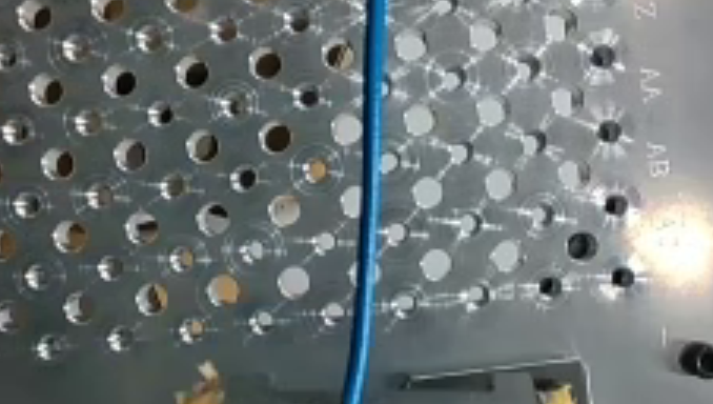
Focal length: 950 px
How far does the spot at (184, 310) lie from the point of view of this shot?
approx. 262mm

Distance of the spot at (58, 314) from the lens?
approx. 263mm

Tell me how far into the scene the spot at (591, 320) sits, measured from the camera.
approx. 260mm

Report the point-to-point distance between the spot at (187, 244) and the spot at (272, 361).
approx. 40mm

